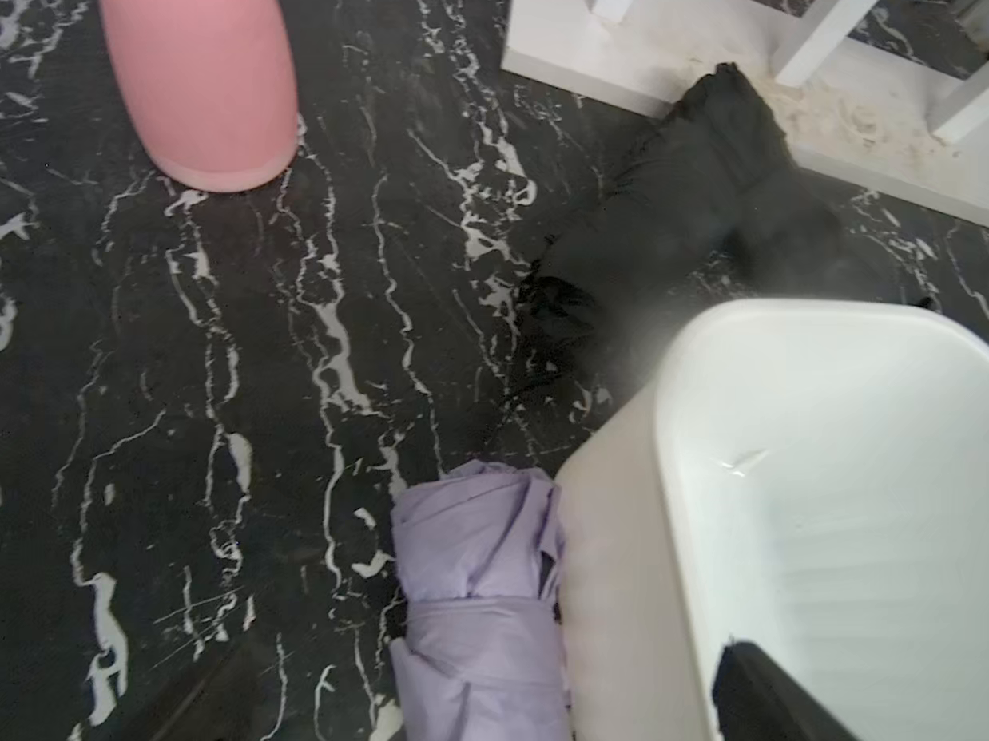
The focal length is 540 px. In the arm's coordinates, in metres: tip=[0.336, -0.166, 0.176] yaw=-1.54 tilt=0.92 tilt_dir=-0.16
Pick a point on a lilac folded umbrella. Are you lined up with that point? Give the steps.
Lilac folded umbrella: at (486, 647)
Going straight down, the gripper lands at: (412, 647)
Error right in the picture ≈ 0.025 m
Error up in the picture ≈ 0.000 m
Picture right, in the arm's axes = (cos(yaw), sin(yaw)) = (cos(-1.54), sin(-1.54)) = (0.031, -1.000)
Picture up, in the arm's axes = (-sin(yaw), cos(yaw)) = (1.000, 0.031)
Move = error right * picture right + error up * picture up = 0.025 * (0.031, -1.000) + 0.000 * (1.000, 0.031) = (0.001, -0.025) m
New position = tip + move = (0.336, -0.166) + (0.001, -0.025) = (0.337, -0.191) m
Distance to move = sqrt(0.001^2 + (-0.025)^2) = 0.025 m
Lined up (within 0.02 m)? 0.025 >= 0.02, so no
